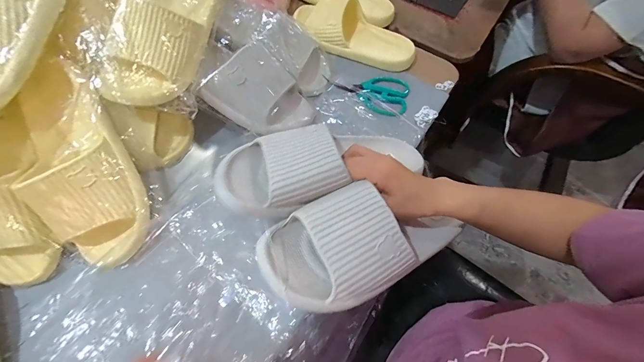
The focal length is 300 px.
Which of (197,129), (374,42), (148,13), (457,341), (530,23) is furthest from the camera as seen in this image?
(530,23)

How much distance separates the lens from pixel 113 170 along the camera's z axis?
1.181 feet

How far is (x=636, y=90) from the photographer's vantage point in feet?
2.139

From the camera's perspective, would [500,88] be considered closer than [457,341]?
No

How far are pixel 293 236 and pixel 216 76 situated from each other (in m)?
0.259

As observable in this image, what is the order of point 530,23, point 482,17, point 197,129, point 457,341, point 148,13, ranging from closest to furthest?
point 457,341
point 148,13
point 197,129
point 482,17
point 530,23

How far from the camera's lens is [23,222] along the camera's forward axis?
0.341m

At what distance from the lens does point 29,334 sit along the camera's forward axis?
355mm

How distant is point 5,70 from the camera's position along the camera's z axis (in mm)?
323

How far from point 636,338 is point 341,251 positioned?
20.8 cm

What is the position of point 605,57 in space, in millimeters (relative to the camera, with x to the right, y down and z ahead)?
(624, -272, 650)

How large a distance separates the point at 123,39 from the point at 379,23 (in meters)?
0.455

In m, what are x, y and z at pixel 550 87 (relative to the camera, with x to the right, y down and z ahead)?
(0.581, -0.238, 0.752)

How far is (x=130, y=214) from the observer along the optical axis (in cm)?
36.8

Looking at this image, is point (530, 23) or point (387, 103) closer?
point (387, 103)

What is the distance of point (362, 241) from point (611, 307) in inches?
7.51

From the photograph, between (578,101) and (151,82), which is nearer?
(151,82)

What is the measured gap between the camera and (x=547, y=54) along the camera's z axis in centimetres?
69.9

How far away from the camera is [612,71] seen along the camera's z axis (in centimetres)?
64.8

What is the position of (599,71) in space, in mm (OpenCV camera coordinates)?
(615, -243, 655)

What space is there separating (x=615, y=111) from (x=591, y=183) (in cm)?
91.3

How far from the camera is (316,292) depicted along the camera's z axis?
11.44 inches

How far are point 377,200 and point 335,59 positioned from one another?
35.7cm
